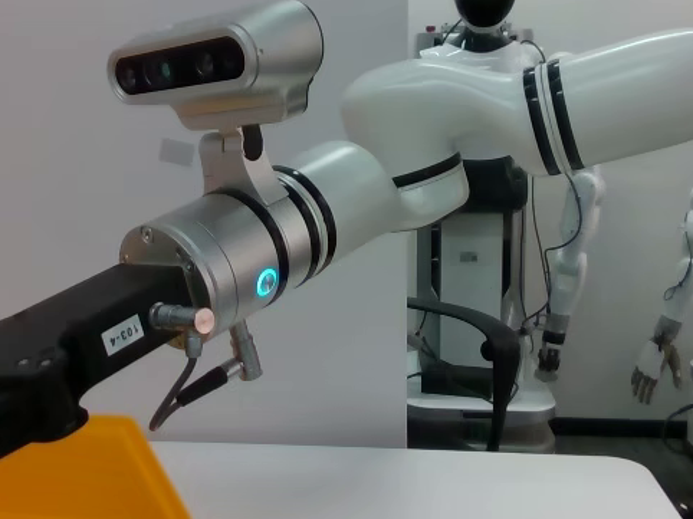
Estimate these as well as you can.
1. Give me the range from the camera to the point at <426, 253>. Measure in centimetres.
Estimated at 264.8 centimetres.
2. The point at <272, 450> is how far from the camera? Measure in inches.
29.8 inches.
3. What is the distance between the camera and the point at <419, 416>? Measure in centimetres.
Close to 244.3 centimetres.
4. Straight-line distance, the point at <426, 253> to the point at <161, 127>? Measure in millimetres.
I'd say 1941 millimetres.
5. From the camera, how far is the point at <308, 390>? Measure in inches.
Somewhere near 30.9 inches.
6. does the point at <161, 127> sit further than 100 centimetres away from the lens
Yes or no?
No.
